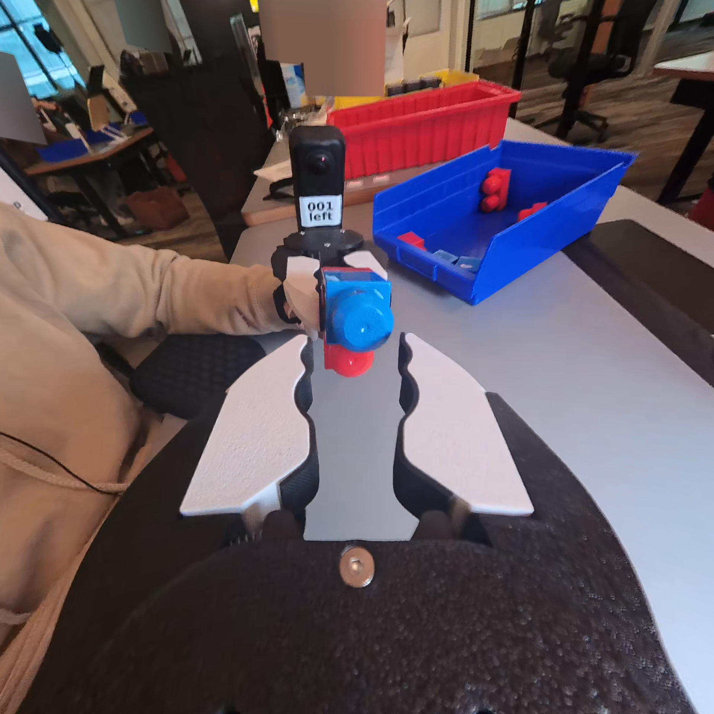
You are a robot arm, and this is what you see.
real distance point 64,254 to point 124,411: 0.18 m
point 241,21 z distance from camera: 1.99 m
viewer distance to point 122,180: 3.14 m
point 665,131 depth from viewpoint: 2.61 m
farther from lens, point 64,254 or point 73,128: point 73,128
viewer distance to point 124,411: 0.34 m
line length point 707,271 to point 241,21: 2.92 m
